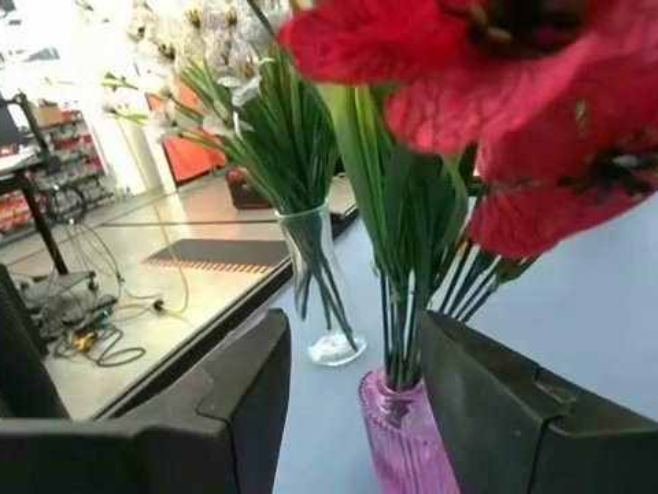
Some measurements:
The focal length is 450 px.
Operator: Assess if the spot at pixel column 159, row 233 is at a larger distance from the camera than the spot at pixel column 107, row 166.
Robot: No
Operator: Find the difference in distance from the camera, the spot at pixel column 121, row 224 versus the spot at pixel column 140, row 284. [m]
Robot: Around 1.65 meters
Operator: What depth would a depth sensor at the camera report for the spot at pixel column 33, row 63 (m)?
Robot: Around 4.71 meters
